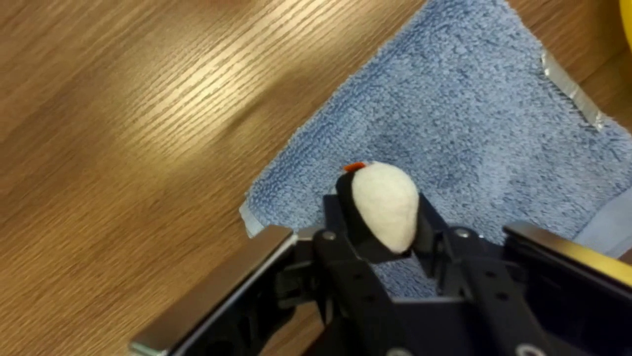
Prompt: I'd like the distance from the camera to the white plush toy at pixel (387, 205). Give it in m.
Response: Close to 0.150 metres.

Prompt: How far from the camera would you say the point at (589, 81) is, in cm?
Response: Depth: 19.4 centimetres.

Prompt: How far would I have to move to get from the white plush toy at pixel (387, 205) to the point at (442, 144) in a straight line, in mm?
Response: Close to 54 millimetres.

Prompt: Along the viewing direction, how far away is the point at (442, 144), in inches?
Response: Looks like 7.1 inches.

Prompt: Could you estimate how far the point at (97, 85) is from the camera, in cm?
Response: I'd say 20.2 centimetres.

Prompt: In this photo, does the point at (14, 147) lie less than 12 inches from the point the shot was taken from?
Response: Yep.

